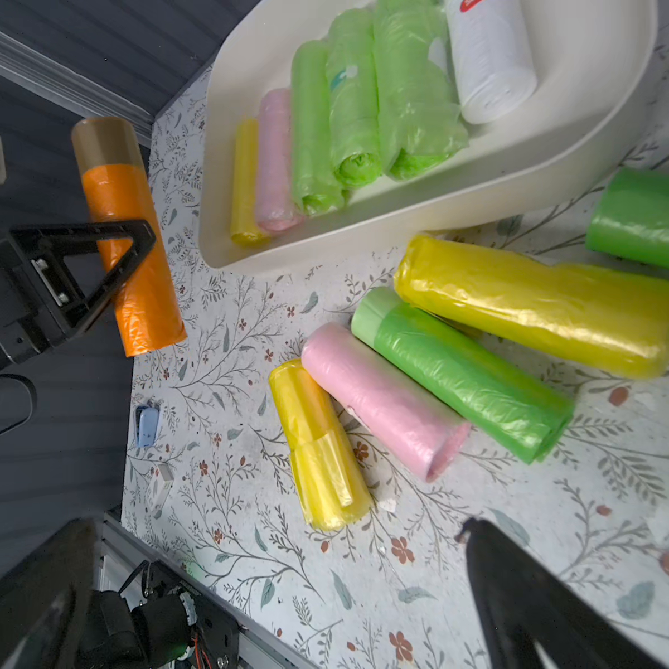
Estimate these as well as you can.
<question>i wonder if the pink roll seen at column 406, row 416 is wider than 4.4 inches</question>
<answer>no</answer>
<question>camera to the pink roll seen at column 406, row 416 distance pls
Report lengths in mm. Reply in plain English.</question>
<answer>The pink roll seen at column 406, row 416 sits 253 millimeters from the camera.</answer>
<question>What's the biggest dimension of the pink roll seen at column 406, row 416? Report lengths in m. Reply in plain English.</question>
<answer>The overall length of the pink roll seen at column 406, row 416 works out to 0.135 meters.</answer>
